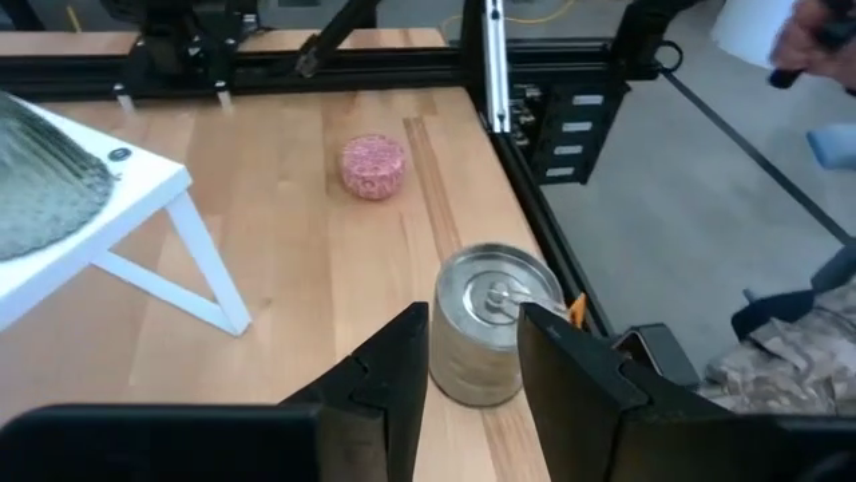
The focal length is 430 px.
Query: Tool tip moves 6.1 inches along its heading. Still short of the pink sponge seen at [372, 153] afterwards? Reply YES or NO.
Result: YES
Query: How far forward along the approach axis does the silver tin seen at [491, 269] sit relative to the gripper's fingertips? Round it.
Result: 6 inches
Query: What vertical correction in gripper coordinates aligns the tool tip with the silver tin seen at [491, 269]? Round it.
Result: down: 2 inches
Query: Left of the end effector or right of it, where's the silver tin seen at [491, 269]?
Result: right
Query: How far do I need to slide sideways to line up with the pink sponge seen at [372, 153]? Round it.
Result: left: 3 inches
